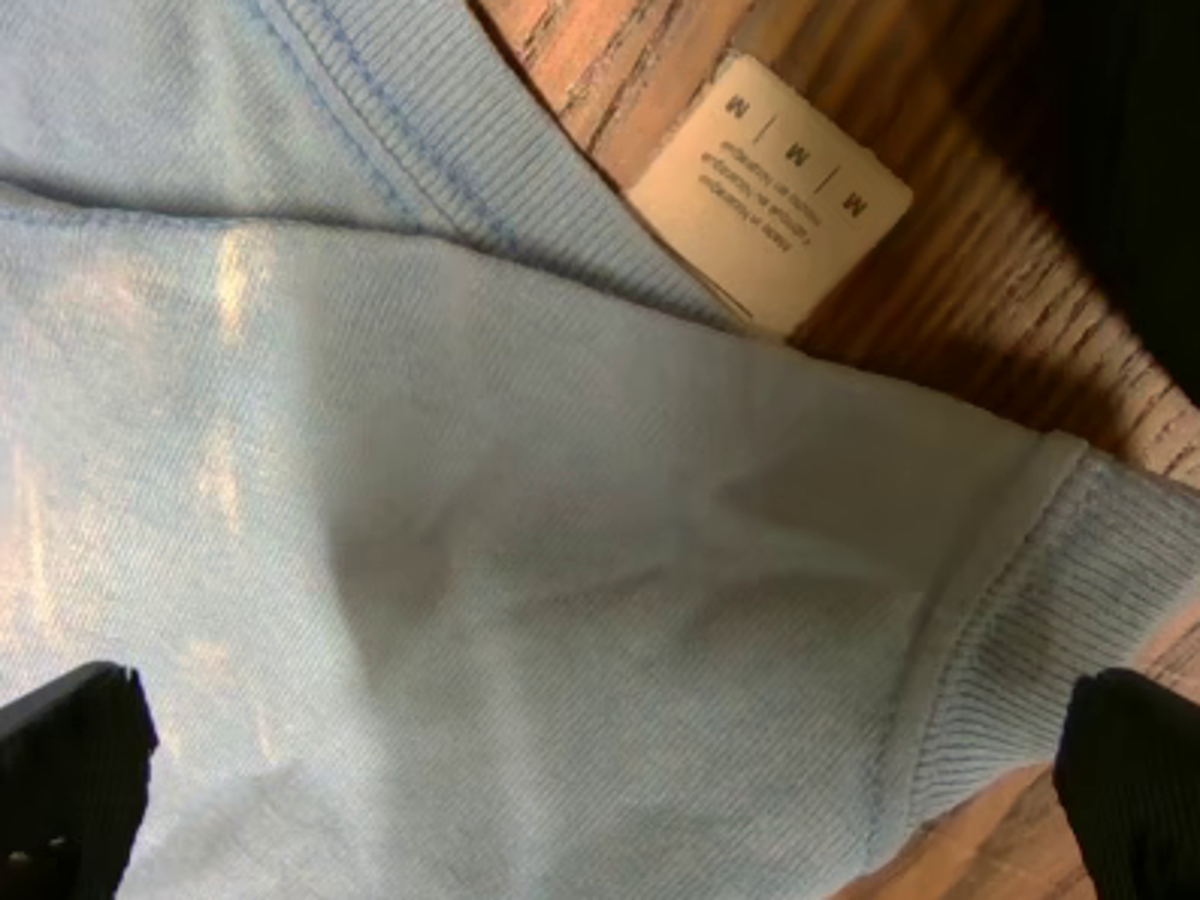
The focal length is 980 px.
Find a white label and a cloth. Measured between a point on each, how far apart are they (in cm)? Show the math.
White label: at (766, 194), depth: about 11.4 cm
Cloth: at (194, 366), depth: about 13.3 cm
Difference across the image: about 7.7 cm
Depth difference = 13.3 - 11.4 = 1.9 cm
Distance = sqrt(difference across the image^2 + depth difference^2) = sqrt(7.7^2 + 1.9^2) = 7.9 cm
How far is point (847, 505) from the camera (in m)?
0.12
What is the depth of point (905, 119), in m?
0.11
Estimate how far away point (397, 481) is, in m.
0.13
